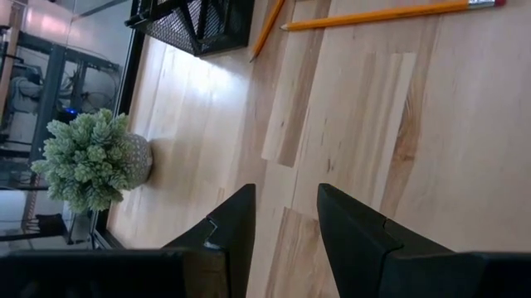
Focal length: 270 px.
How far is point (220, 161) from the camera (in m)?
0.331
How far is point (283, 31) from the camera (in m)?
0.291
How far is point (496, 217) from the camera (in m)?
0.162
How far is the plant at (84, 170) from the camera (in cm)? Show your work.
Actual span ≈ 12.8 cm
Edge pixels: (74, 119), (92, 210)
Span in pixels = √((92 − 74)² + (210 − 119)²) = 93 px
Depth = focal length × actual span ÷ span in pixels = 270 × 12.8 ÷ 93 = 37.2 cm
